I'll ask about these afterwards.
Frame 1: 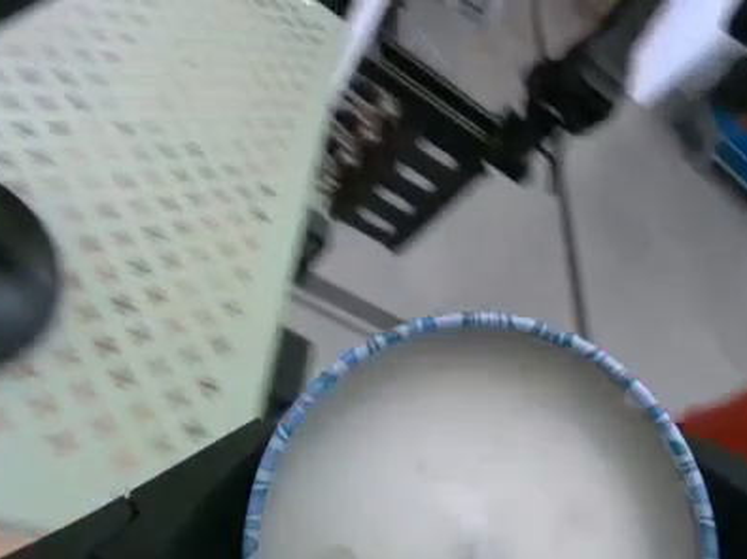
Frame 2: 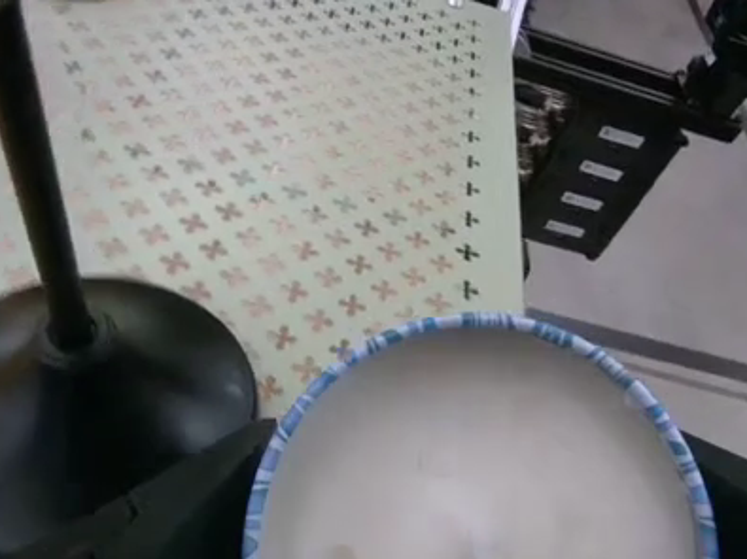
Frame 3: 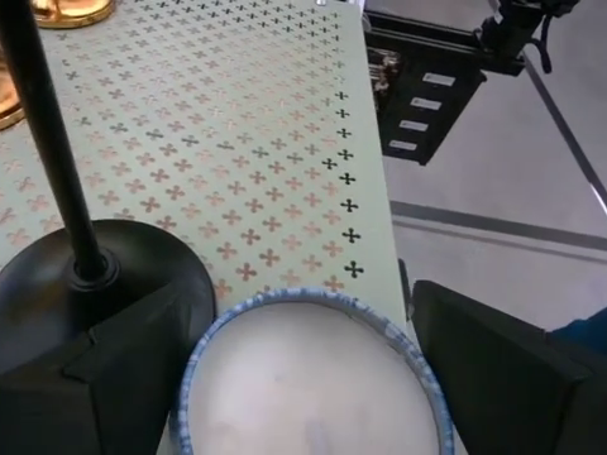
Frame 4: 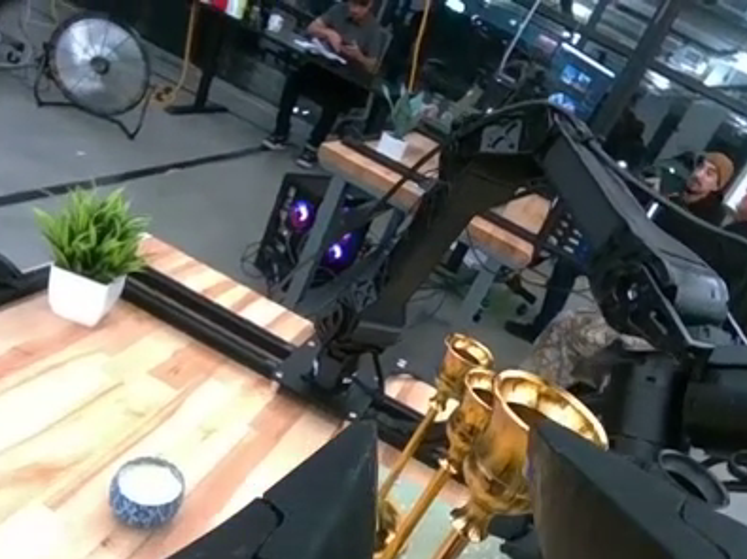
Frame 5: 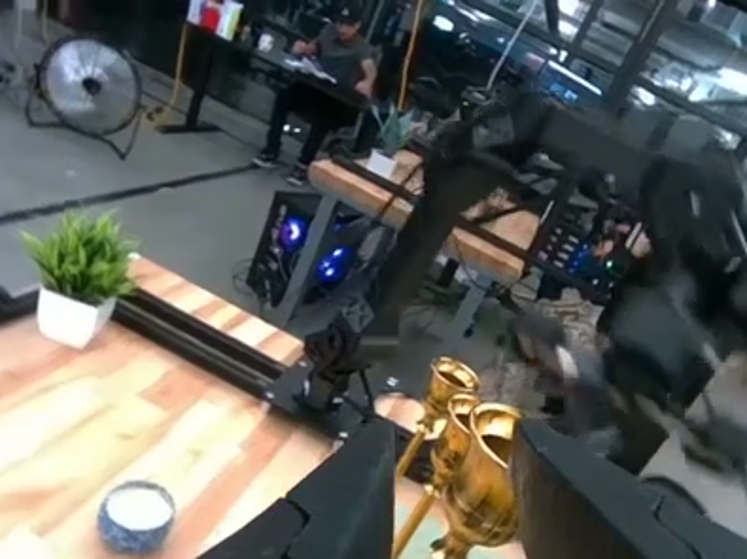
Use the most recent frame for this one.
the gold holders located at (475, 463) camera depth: 161 millimeters.
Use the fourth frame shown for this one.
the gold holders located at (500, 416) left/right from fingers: Right by 15 millimeters.
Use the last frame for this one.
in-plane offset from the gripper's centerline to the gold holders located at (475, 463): Right by 9 millimeters, then down by 29 millimeters.
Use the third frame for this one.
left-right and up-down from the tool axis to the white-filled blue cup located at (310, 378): Right by 0 millimeters, then down by 9 millimeters.
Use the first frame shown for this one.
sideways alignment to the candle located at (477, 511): Right by 1 millimeter.
